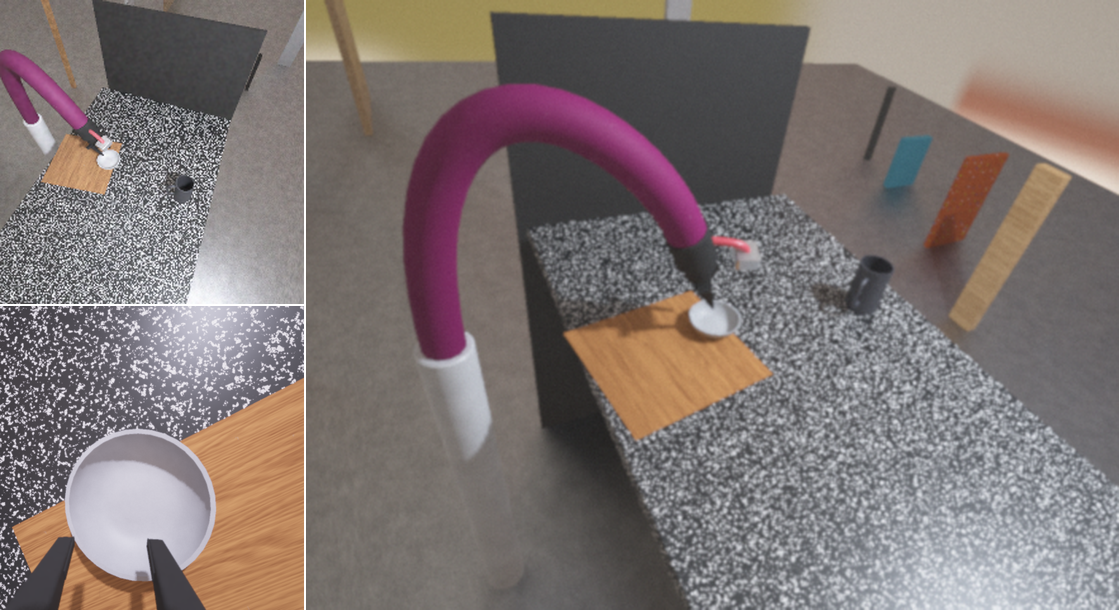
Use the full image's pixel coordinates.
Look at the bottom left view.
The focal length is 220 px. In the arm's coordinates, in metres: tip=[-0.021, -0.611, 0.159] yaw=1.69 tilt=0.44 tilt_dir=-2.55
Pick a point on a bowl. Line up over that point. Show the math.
Bowl: pixel (139, 502)
Going straight down, the gripper lands at: (129, 512)
Error right in the image ≈ 0.008 m
Error up in the image ≈ 0.008 m
Image right, in the arm's axes = (cos(yaw), sin(yaw)) = (cos(1.69), sin(1.69)) = (-0.119, 0.993)
Image up, in the arm's axes = (-sin(yaw), cos(yaw)) = (-0.993, -0.119)
Move = error right * image right + error up * image up = 0.008 * (-0.119, 0.993) + 0.008 * (-0.993, -0.119) = (-0.009, 0.007) m
Target = tip + move = (-0.021, -0.611) + (-0.009, 0.007) = (-0.030, -0.604) m
Length of the move = sqrt((-0.009)^2 + 0.007^2) = 0.011 m
Lined up before moving (within 0.02 m)? 0.011 < 0.02, so yes
